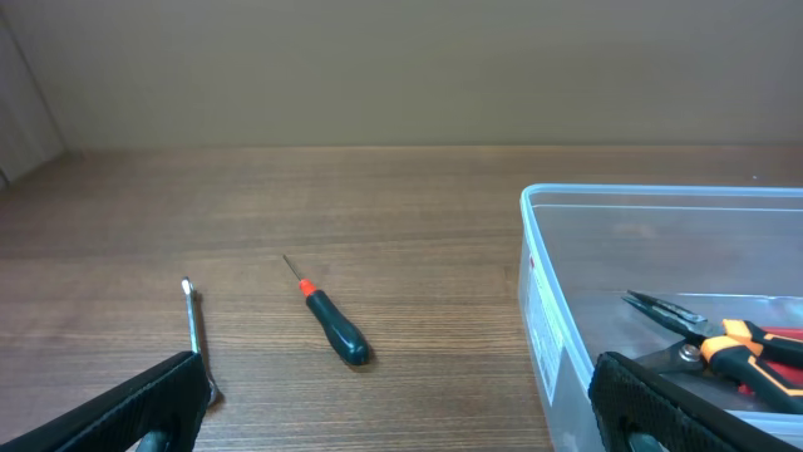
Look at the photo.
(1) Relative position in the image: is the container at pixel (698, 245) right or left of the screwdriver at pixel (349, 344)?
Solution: right
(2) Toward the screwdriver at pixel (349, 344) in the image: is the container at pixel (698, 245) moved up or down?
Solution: down
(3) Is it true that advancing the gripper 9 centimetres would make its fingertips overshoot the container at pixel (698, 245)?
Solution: nope
